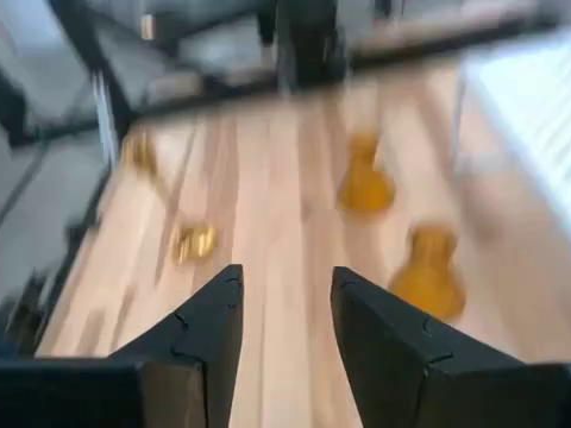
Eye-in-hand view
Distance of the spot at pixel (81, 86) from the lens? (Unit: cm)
It's about 280 centimeters away.
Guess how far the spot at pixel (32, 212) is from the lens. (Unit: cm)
I'd say 187 centimeters.
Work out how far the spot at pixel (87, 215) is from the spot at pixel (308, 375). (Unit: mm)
Approximately 410 millimeters.
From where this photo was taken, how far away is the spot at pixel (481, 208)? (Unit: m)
The camera is 0.44 meters from the spot at pixel (481, 208).
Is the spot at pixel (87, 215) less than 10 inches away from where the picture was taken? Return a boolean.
false
